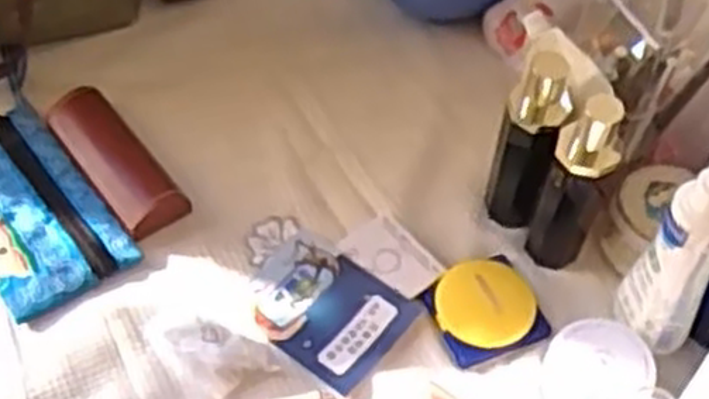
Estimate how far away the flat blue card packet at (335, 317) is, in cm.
82.2
